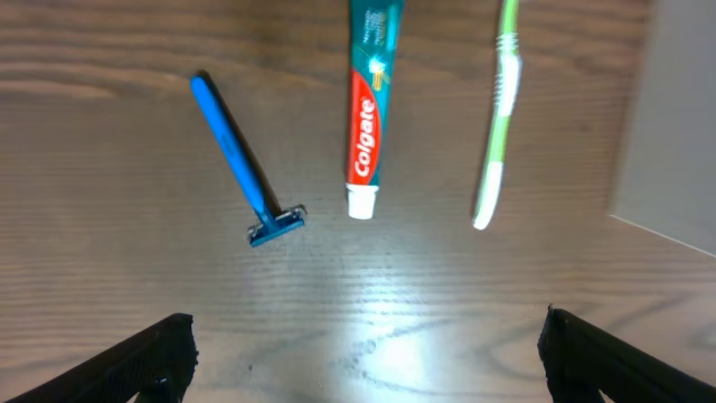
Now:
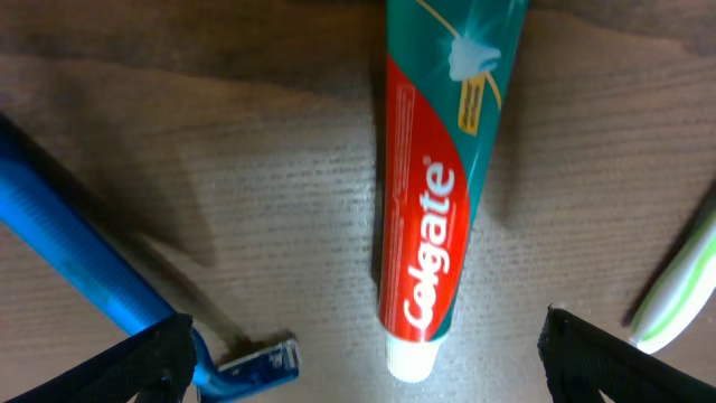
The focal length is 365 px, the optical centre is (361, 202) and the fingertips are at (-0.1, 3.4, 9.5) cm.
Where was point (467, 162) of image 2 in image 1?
[377, 100]
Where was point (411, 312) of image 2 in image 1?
[359, 168]
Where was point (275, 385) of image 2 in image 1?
[293, 227]
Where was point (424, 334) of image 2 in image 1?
[366, 179]
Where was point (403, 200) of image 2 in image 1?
[354, 116]
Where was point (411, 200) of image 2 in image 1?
[357, 114]
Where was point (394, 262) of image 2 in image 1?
[352, 145]
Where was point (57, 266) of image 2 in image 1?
[218, 137]
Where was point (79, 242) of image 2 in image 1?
[228, 127]
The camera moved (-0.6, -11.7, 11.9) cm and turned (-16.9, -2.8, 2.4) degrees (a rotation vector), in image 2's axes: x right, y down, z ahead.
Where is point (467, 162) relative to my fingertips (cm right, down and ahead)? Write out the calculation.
Match in image 1: (377, 100)
Lens distortion: small
Corrected for the turn = (377, 100) rotated by (16.9, 2.8, -2.4) degrees = (391, -32)
Disparity in y = -32 − 162 = -194 px
Pixels from centre = -32 − 202 = -234 px
Depth = (focal length × move down − pixels from centre × move ahead) / disparity = (365 × (-11.7) − (-234) × 11.9) / (-194) = (-4270.5 − (-2784.6)) / (-194) = -1485.9 / (-194) = 7.7 cm
Right of the camera = (x − centre x) × depth / focal length = (467 − 361) × 7.7 / 365 = 2.2 cm
Down from the camera = (y − centre y) × depth / focal length = (162 − 202) × 7.7 / 365 = -0.8 cm
Offset = (right, down, depth) − fingertips = (2.2, -0.8, 7.7) − (-0.1, 3.4, 9.5) = (2.3, -4.2, -1.8) cm
Would the fingertips close on that exact spot? no
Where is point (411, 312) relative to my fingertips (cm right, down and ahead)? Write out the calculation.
Match in image 1: (359, 168)
Lens distortion: small
Corrected for the turn = (359, 168) rotated by (16.9, 2.8, -2.4) degrees = (374, 53)
Disparity in y = 53 − 312 = -259 px
Pixels from centre = 53 − 202 = -149 px
Depth = (focal length × move down − pixels from centre × move ahead) / disparity = (365 × (-11.7) − (-149) × 11.9) / (-259) = (-4270.5 − (-1773.1)) / (-259) = -2497.4 / (-259) = 9.6 cm
Right of the camera = (x − centre x) × depth / focal length = (411 − 361) × 9.6 / 365 = 1.3 cm
Down from the camera = (y − centre y) × depth / focal length = (312 − 202) × 9.6 / 365 = 2.9 cm
Offset = (right, down, depth) − fingertips = (1.3, 2.9, 9.6) − (-0.1, 3.4, 9.5) = (1.4, -0.5, 0.1) cm
Would the fingertips close on that exact spot? yes
